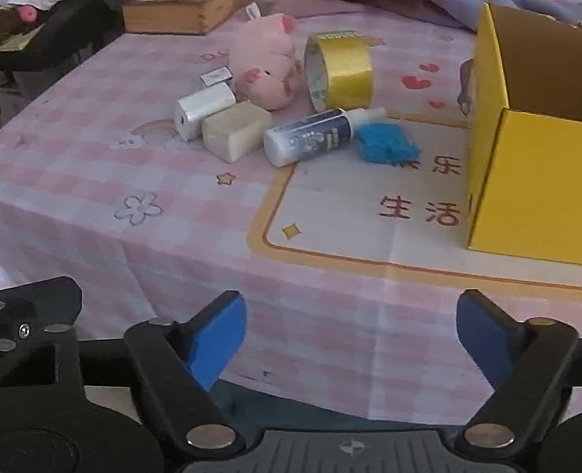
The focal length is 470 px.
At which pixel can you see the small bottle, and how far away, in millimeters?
(312, 139), 396 millimeters

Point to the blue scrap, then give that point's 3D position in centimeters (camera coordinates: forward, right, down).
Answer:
[388,144], at (39.6, 8.3, -7.9)

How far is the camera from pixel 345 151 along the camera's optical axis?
0.420 meters

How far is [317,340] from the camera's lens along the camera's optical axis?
0.353 metres

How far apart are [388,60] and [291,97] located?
16.4 cm

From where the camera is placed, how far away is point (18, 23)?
0.705 metres

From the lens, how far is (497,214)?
29.9 cm

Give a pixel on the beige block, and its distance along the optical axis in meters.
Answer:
(237, 129), 0.405 meters

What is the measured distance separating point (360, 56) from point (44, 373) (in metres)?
0.387

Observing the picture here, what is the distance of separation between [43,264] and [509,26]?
1.694ft

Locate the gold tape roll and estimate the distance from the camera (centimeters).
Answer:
[340, 69], 39.9 centimeters

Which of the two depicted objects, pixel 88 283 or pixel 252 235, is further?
pixel 88 283

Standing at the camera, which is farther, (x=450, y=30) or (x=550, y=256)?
(x=450, y=30)

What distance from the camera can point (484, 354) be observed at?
10.6cm

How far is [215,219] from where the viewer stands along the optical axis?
0.368m

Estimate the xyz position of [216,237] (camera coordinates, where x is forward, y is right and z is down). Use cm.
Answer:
(35.5, -5.6, 0.1)

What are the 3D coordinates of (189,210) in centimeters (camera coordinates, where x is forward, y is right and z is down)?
(37.7, -8.2, -2.0)

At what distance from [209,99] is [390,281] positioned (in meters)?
0.235

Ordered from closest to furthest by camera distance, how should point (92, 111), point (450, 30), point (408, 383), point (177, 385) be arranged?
1. point (177, 385)
2. point (408, 383)
3. point (92, 111)
4. point (450, 30)

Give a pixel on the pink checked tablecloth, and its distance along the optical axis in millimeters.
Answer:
(366, 272), 324 millimeters

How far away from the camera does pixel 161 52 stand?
600 millimetres

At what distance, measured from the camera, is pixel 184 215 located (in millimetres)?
373

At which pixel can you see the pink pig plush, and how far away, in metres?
(267, 66), 0.443 metres
